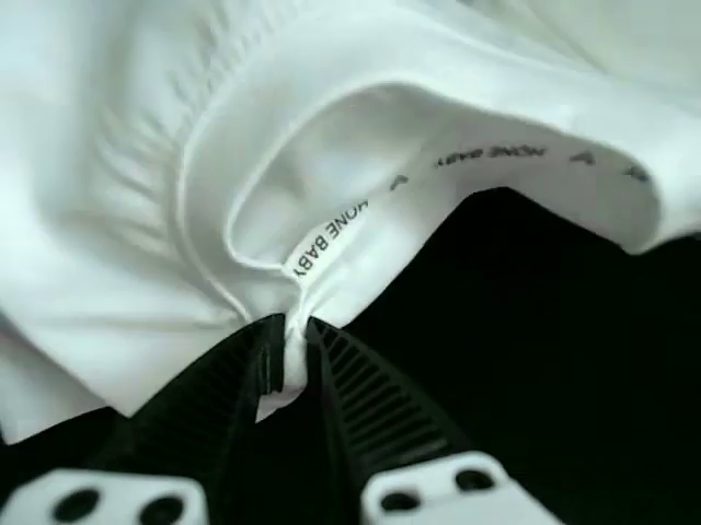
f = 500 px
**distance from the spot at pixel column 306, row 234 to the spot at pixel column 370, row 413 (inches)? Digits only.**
2.4

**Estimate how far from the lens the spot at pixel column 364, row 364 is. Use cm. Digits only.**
12.0

